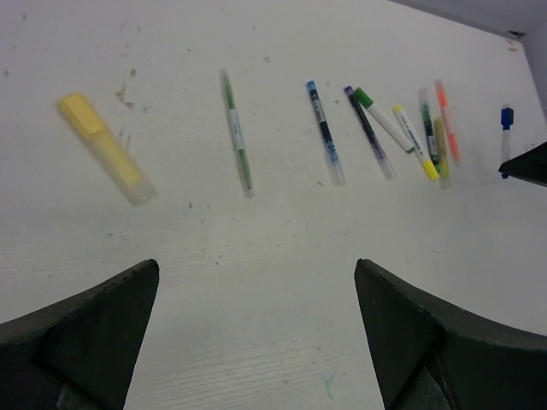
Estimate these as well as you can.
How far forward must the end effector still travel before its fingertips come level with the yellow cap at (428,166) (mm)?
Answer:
290 mm
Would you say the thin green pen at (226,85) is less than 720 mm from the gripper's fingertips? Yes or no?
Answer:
yes
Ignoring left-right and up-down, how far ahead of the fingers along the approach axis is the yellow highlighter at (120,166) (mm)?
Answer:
158 mm
